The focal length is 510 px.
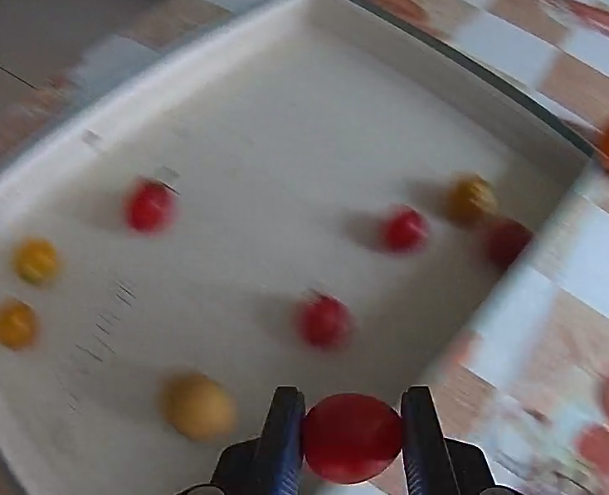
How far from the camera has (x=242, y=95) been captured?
0.929ft

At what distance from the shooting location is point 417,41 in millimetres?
273

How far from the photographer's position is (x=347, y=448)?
105 millimetres

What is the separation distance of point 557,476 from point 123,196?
0.239m

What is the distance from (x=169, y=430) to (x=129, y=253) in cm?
8.4

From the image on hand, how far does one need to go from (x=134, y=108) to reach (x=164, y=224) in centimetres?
7.6

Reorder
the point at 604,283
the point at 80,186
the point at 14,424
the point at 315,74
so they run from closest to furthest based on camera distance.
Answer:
1. the point at 14,424
2. the point at 604,283
3. the point at 80,186
4. the point at 315,74

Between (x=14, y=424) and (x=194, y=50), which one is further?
(x=194, y=50)

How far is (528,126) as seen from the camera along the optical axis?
251 mm

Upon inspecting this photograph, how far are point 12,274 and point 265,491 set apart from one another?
20.3 cm

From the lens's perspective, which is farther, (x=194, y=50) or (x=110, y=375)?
(x=194, y=50)

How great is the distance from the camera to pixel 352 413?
4.29 inches

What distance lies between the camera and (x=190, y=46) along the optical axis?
266 mm

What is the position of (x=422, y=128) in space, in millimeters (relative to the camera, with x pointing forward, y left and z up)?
(271, -64, 66)

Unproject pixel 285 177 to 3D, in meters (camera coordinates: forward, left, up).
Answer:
(0.251, 0.010, 0.034)

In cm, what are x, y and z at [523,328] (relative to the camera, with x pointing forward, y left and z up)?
(21.4, -9.9, -3.7)

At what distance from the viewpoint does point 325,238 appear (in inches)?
9.16

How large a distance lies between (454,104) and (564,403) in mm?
176

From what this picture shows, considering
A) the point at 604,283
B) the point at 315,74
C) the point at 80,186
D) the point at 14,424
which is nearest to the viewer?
the point at 14,424

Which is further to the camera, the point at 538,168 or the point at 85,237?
the point at 538,168

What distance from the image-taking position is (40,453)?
0.592ft

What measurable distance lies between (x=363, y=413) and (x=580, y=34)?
36.6 cm

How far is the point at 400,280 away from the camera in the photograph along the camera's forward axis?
222 millimetres
